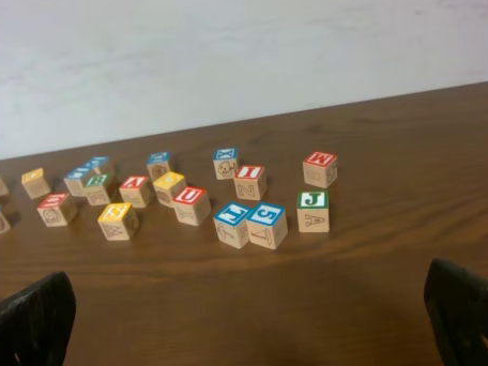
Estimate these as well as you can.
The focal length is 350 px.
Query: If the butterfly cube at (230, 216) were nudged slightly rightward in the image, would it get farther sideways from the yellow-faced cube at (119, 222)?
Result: Yes.
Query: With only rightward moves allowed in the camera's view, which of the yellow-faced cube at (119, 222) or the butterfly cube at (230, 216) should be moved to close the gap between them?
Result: The yellow-faced cube.
